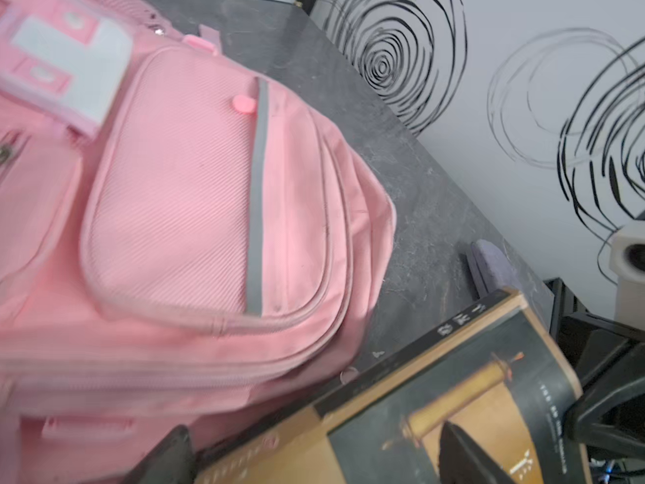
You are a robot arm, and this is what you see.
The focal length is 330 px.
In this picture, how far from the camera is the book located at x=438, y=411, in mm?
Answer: 155
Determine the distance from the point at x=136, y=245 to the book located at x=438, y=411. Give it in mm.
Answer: 174
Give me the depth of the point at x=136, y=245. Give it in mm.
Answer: 178
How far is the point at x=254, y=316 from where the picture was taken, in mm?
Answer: 184
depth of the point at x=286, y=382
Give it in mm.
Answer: 196
